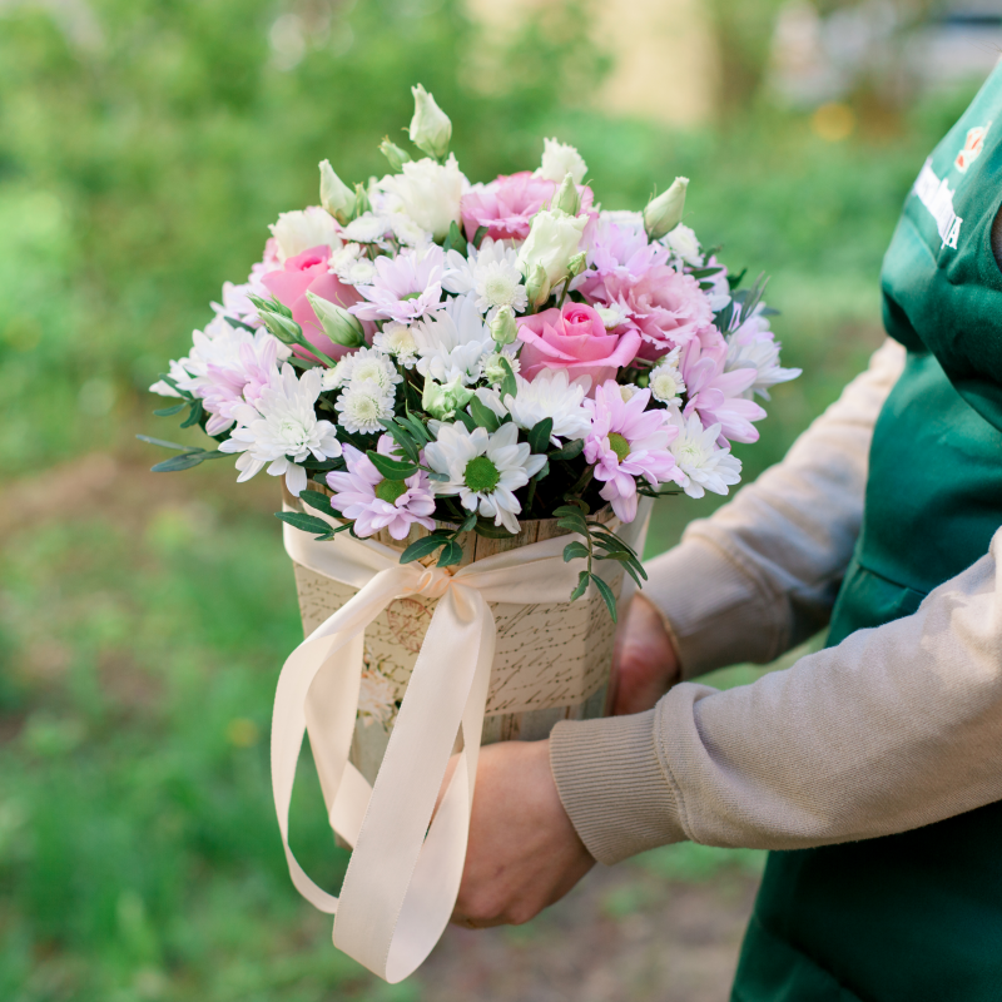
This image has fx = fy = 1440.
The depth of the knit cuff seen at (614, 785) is 783 mm.
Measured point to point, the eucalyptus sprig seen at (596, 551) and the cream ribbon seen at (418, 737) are 141 mm apart.
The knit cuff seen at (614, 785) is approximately 79 mm in width.
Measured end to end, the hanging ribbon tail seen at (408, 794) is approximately 215 mm.
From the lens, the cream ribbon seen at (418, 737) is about 785 mm away.
